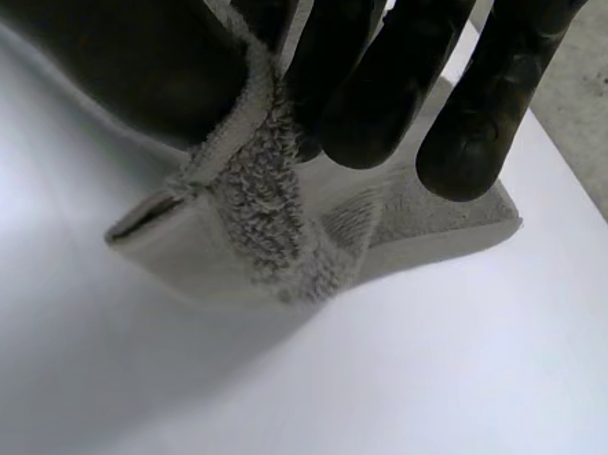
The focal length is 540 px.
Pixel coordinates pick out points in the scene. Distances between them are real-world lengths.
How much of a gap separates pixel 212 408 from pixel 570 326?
317 millimetres

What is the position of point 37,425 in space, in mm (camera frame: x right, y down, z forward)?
(-86, 64, 175)

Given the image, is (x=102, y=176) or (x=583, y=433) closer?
(x=102, y=176)

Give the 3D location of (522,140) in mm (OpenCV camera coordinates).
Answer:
(218, -87, 544)

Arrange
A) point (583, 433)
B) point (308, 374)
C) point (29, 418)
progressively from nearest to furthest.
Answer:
1. point (29, 418)
2. point (308, 374)
3. point (583, 433)

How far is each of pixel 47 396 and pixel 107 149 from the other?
0.103 meters

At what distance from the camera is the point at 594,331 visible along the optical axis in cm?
44.2

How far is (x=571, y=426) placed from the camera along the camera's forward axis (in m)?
0.357

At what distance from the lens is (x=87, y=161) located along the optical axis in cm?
22.3

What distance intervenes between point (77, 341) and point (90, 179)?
0.067 metres

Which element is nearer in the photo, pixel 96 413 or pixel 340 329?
pixel 96 413

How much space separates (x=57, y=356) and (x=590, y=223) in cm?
52.9

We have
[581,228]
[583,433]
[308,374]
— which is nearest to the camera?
[308,374]

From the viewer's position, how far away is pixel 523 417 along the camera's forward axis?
1.080 ft

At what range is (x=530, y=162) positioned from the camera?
531 mm

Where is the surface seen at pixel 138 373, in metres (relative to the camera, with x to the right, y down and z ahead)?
(-0.062, 0.054, 0.202)

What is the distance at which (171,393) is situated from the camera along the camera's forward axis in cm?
20.6

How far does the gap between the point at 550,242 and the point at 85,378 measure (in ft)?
1.333

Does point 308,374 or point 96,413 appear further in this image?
point 308,374

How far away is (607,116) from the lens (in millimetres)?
560

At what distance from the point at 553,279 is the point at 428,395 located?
20.9 cm

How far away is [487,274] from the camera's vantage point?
0.381m

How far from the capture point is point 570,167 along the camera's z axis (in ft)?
1.952
